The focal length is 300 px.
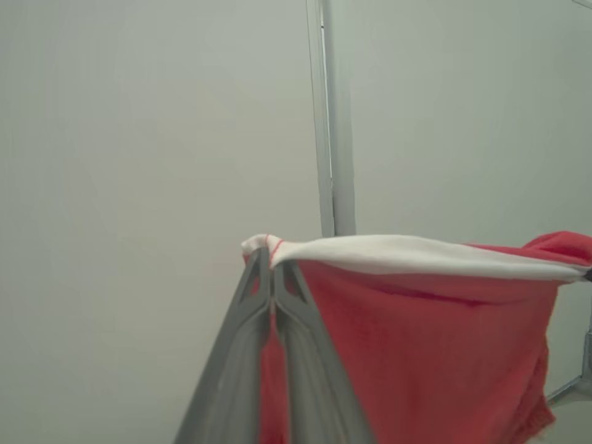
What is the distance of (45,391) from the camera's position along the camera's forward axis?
352 millimetres

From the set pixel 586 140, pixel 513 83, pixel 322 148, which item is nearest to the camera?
pixel 322 148

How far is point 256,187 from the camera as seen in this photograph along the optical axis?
497mm

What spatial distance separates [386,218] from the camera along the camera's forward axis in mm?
628

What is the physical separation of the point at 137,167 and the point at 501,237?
84.6 centimetres

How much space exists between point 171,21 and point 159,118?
0.139m

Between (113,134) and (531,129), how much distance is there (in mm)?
962

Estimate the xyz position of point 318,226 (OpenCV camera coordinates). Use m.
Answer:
(0.041, 0.008, 0.558)

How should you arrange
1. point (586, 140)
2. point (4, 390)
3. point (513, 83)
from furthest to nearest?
point (586, 140)
point (513, 83)
point (4, 390)

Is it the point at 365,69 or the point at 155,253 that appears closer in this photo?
the point at 155,253

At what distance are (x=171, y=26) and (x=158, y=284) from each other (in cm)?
37.1

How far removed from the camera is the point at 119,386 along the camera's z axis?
0.395 meters

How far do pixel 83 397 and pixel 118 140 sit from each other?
0.352 meters

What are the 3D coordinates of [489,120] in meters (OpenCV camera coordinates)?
(0.458, -0.240, 0.744)

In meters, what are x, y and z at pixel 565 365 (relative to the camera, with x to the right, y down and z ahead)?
(0.863, 0.458, 0.962)

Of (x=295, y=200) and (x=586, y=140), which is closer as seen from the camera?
(x=295, y=200)

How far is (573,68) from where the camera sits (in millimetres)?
868

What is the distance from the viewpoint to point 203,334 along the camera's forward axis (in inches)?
17.89

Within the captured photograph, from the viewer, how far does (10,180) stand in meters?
0.337

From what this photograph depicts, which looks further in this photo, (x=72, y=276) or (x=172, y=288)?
(x=172, y=288)

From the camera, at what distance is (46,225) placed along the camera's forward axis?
1.171 ft

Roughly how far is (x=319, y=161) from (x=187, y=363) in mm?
403

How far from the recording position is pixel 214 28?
45.4cm
